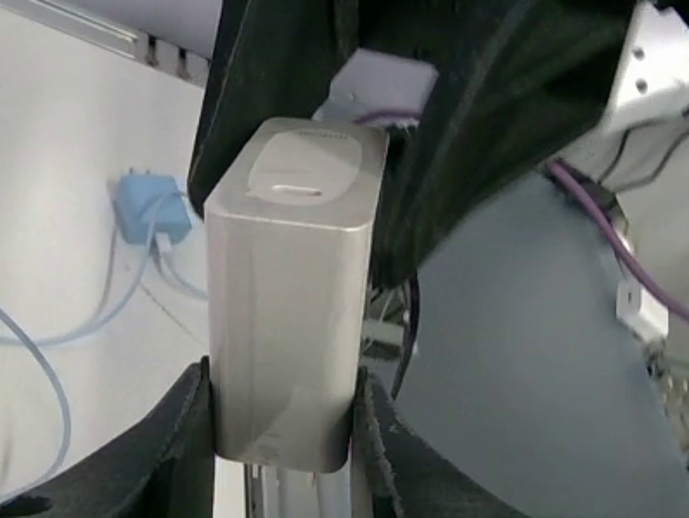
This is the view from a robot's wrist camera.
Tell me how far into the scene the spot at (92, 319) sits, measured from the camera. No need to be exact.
41 cm
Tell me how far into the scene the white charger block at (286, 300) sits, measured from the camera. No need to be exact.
11 cm
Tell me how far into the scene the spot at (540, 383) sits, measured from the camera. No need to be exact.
65 cm
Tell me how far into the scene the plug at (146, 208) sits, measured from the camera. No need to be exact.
46 cm
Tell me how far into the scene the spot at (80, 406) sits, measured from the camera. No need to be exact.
38 cm
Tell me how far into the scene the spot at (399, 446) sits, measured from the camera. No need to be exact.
10 cm
